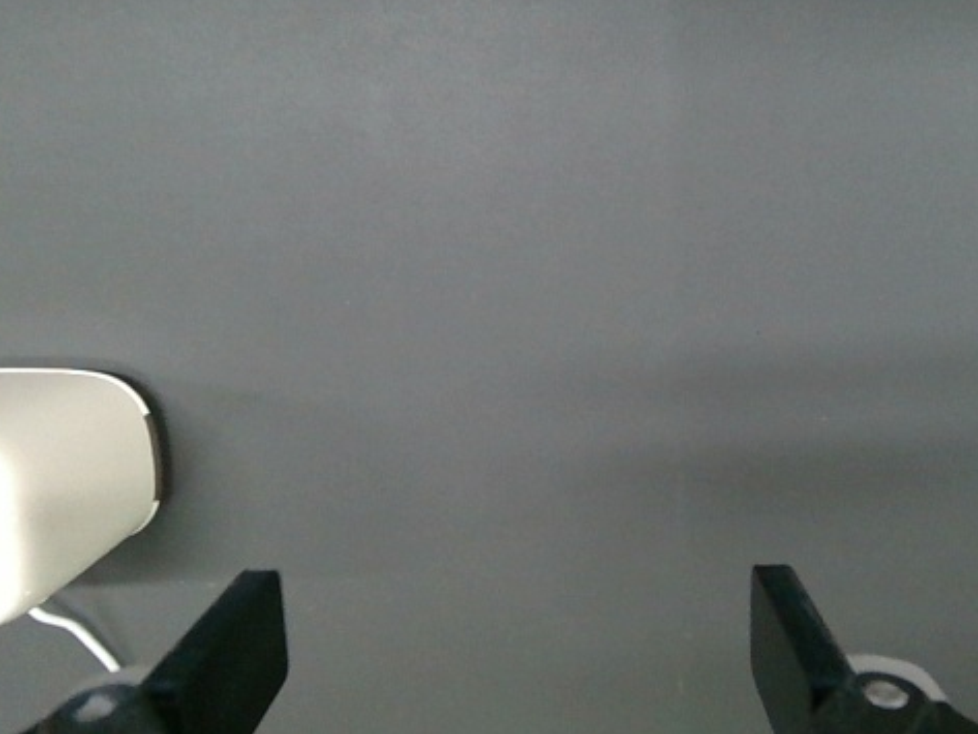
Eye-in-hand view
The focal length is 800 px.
In camera coordinates, the cream toaster has a depth of 47.7 centimeters.
With respect to the gripper tips, the lateral displacement of the cream toaster is 31.6 centimeters to the left.
